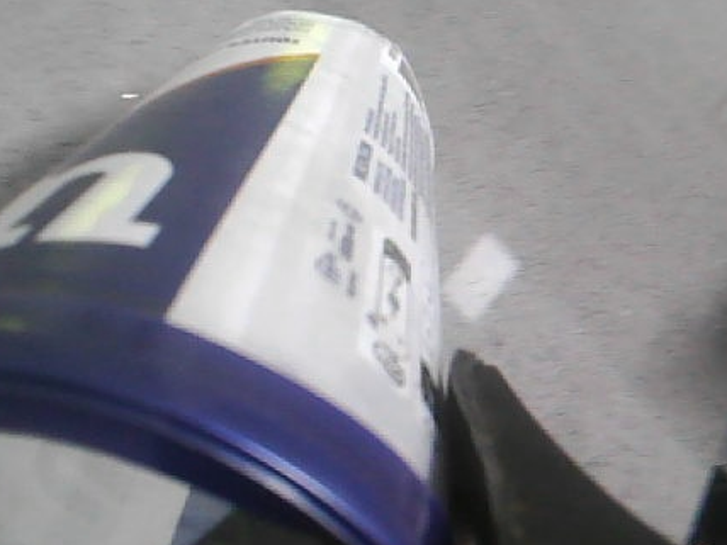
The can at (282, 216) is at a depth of 0.110 meters.
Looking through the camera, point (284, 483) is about 0.081 meters away.
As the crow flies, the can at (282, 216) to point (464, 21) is 0.436 meters.
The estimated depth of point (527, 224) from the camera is 0.470 meters.
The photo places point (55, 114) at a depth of 0.351 meters.
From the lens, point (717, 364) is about 0.507 meters away.
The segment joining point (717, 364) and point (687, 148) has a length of 0.167 meters.
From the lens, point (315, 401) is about 0.088 meters away.
